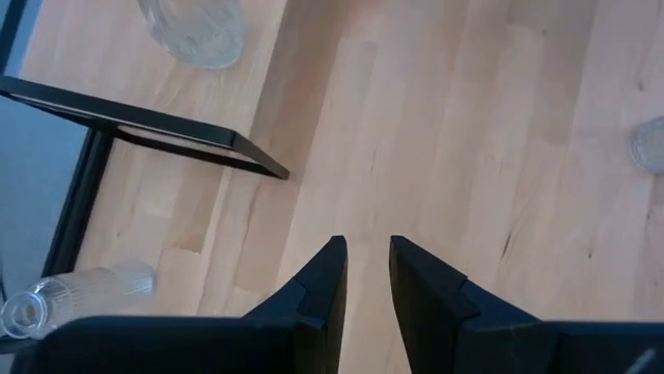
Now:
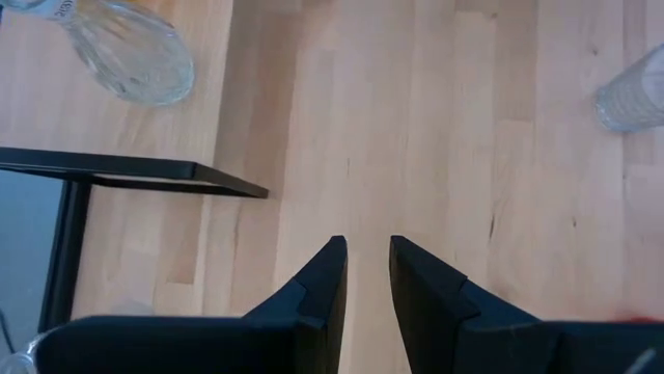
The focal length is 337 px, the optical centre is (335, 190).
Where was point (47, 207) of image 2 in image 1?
[67, 153]
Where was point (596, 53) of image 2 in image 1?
[641, 89]
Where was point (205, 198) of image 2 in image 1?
[226, 170]
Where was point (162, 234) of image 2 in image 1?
[177, 198]
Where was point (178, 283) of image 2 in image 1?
[186, 249]
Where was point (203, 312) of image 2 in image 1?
[206, 282]
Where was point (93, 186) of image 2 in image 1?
[116, 140]
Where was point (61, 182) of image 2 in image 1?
[86, 130]
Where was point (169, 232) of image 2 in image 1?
[185, 198]
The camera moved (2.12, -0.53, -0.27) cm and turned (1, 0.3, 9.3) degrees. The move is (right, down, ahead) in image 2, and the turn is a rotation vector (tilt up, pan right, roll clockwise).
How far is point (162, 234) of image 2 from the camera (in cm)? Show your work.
Same point in image 1: (177, 198)
Lens distortion: small
Corrected for the turn = (177, 198) rotated by (-1, -0.3, -9.3) degrees = (179, 230)
Disparity in x = 179 - 162 = 17 px
Pixels from centre = 179 - 335 = -156 px
Depth = (focal length * move right - pixels from centre * move ahead) / disparity = (337 * 2.12 - (-156) * (-0.27)) / 17 = (714.44 - 42.12) / 17 = 672.32 / 17 = 39.5 cm
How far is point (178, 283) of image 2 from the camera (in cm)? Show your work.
Same point in image 1: (186, 249)
Lens distortion: small
Corrected for the turn = (186, 249) rotated by (-1, -0.3, -9.3) degrees = (195, 279)
Disparity in x = 195 - 178 = 17 px
Pixels from centre = 195 - 335 = -140 px
Depth = (focal length * move right - pixels from centre * move ahead) / disparity = (337 * 2.12 - (-140) * (-0.27)) / 17 = (714.44 - 37.8) / 17 = 676.64 / 17 = 39.8 cm
